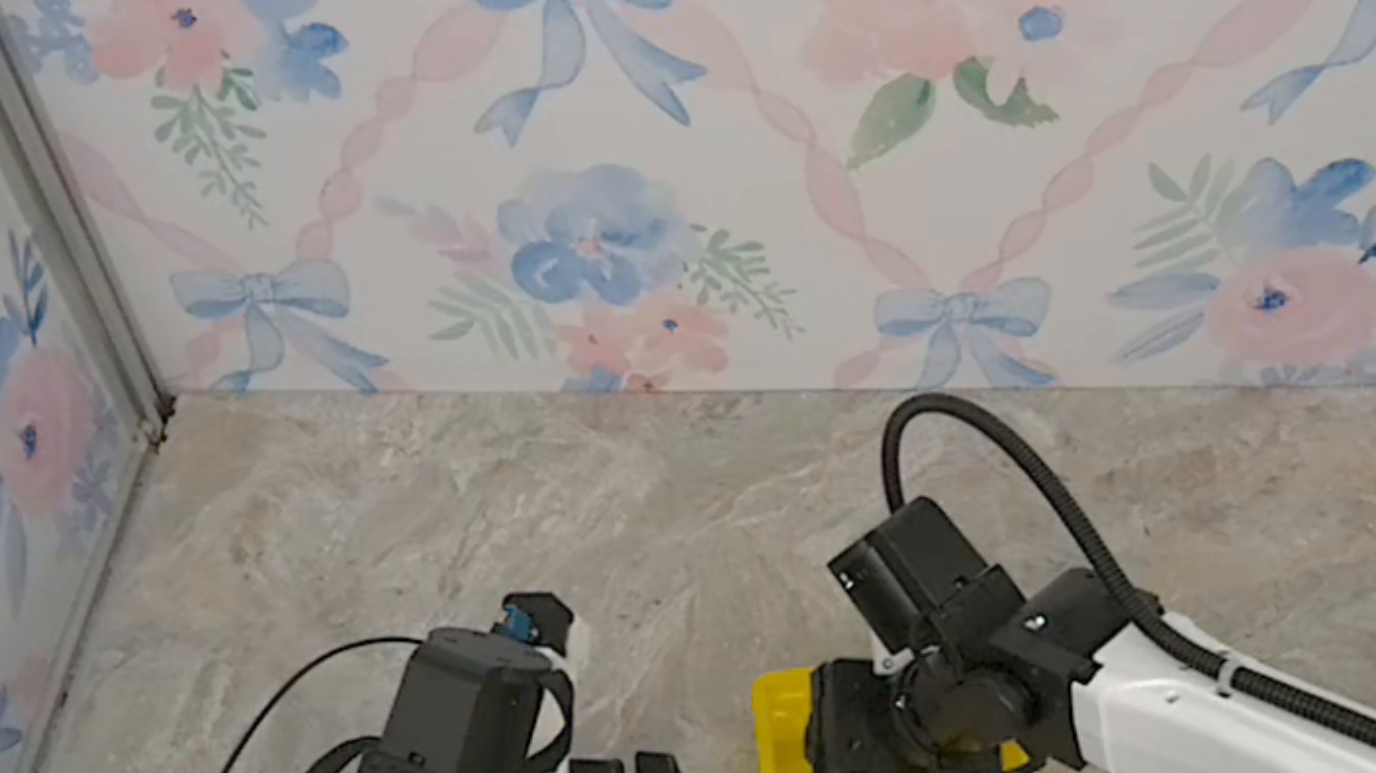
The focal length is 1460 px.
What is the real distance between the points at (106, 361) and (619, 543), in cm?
45.0
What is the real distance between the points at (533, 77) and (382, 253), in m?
0.204
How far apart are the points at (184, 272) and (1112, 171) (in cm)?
72.9
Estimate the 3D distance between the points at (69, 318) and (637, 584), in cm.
49.7
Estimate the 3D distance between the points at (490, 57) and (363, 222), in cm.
18.2
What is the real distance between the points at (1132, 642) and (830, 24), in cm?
56.1
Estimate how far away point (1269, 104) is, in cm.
104.7
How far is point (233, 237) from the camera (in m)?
1.138
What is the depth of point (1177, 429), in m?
1.208
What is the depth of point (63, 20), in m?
0.995
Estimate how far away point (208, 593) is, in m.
1.107
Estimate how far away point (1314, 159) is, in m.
1.084
